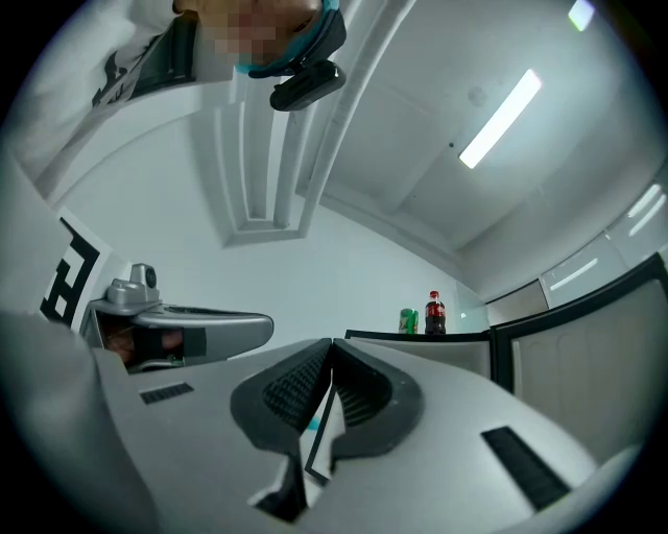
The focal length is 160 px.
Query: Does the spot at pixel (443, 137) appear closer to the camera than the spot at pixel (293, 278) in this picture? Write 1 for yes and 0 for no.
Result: 0
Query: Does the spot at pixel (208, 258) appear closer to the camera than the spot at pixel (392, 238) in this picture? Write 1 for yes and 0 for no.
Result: 1
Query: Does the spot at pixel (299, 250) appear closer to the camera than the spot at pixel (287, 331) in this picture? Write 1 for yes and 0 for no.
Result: 0
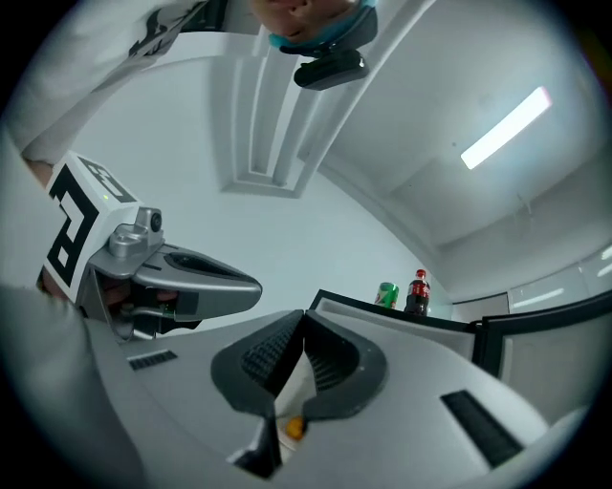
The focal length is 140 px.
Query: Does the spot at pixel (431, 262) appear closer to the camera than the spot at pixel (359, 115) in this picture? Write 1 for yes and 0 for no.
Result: 0
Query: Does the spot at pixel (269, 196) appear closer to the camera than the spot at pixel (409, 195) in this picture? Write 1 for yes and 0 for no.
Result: 1
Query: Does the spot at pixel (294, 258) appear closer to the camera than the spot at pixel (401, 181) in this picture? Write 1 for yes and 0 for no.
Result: 1
